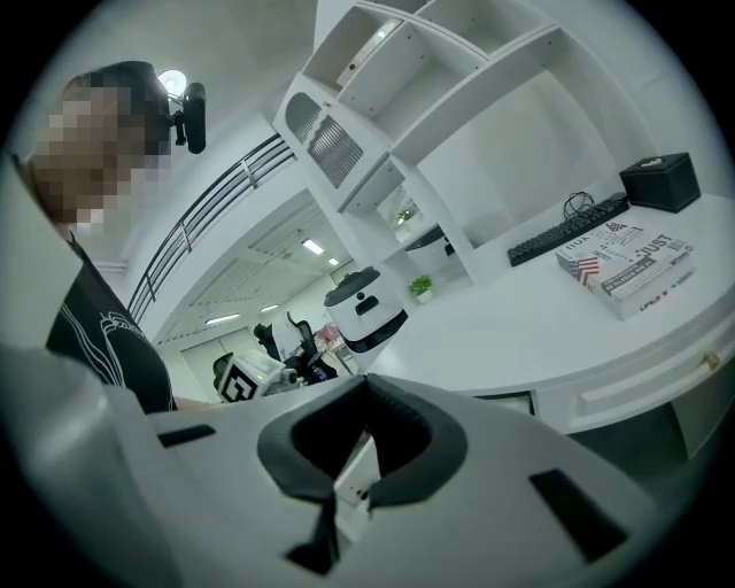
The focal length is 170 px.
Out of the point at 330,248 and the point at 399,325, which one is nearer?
the point at 399,325

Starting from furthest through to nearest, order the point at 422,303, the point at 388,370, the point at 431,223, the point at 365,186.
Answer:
the point at 422,303, the point at 365,186, the point at 431,223, the point at 388,370

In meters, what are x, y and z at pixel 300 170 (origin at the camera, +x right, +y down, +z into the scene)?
(-0.855, -1.539, 1.849)

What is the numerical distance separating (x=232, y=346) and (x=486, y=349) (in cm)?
518.9

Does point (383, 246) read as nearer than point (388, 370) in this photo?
No

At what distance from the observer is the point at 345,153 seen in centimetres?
50.8

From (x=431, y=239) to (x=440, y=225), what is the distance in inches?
31.17

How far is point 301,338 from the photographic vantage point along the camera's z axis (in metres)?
1.439

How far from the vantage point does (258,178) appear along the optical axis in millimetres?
2004

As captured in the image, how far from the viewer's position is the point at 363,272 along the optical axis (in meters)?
1.213

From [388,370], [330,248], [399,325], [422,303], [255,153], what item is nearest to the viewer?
[388,370]

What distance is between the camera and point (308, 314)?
13.204 feet

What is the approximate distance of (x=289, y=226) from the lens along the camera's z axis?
282.0cm

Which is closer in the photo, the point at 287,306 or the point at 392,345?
the point at 392,345

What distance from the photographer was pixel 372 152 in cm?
45.5

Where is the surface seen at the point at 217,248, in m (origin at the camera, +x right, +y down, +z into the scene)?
(-2.066, -0.601, 1.910)

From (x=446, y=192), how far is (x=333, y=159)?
91.3 centimetres

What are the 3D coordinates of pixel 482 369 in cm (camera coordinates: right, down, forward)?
(17.8, 11.9, 22.8)

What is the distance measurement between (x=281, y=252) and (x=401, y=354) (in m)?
3.572

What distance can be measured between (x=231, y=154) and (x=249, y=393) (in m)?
3.749

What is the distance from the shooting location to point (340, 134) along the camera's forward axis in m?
0.480

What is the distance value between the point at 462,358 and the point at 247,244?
2.821 metres

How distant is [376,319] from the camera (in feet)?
3.766
